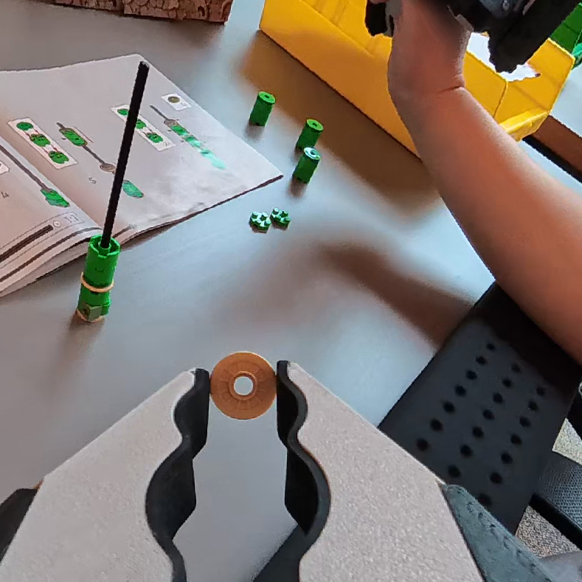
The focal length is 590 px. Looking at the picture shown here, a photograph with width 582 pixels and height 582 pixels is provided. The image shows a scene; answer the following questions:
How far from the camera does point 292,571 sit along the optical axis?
0.832 ft

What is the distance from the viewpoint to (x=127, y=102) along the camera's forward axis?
516mm

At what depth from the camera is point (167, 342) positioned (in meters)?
0.35

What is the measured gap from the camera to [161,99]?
54.0cm

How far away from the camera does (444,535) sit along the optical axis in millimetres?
82

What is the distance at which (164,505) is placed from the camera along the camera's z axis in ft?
0.30

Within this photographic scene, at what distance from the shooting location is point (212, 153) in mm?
514
